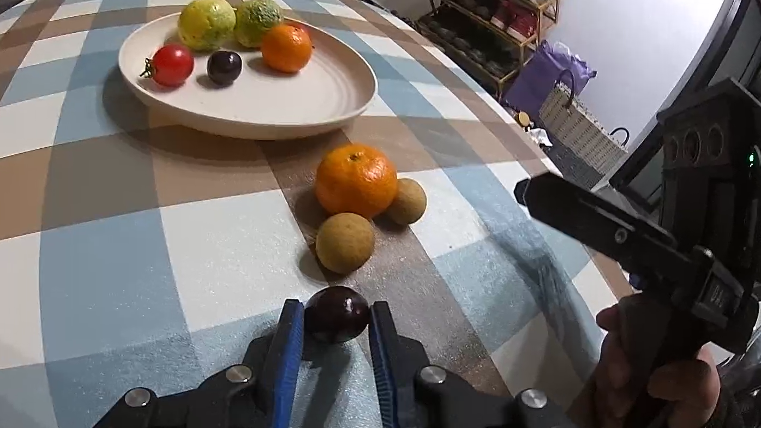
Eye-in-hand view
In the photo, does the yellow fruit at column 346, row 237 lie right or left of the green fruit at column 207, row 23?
right
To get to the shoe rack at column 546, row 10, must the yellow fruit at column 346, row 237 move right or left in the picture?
right
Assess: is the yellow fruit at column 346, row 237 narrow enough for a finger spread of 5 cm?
yes
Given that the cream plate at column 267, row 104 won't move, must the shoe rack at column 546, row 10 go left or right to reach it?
left
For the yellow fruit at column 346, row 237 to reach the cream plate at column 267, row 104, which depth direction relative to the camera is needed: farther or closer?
farther
